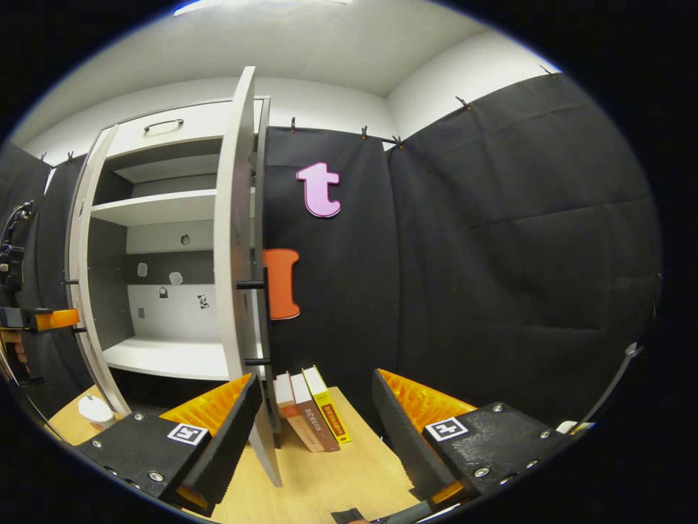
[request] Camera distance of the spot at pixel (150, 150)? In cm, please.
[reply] 37.0 cm
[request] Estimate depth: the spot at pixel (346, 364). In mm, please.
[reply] 994 mm
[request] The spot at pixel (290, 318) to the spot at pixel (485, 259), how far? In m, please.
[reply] 0.819 m
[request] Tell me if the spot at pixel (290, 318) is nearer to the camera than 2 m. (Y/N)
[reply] Y
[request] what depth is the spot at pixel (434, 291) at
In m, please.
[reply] 1.020 m
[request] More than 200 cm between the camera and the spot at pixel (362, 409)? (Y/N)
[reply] N
